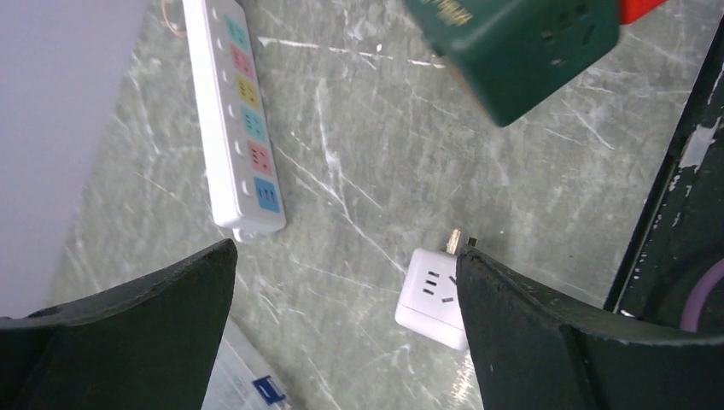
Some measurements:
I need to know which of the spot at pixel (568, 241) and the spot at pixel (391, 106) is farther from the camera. spot at pixel (391, 106)
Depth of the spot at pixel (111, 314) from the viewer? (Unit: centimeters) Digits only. 7.6
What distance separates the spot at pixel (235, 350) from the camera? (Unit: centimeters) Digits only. 36.2
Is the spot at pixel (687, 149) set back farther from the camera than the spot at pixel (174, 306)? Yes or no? Yes.
